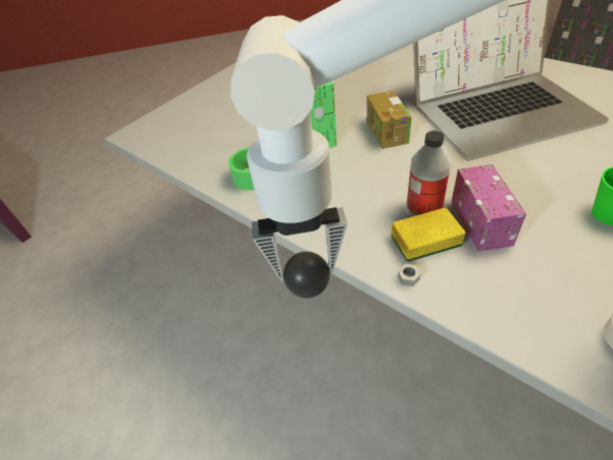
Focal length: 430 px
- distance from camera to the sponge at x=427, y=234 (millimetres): 733
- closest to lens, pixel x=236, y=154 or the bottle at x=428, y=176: bottle at x=428, y=176
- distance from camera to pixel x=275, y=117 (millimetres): 322
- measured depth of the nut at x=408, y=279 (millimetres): 693
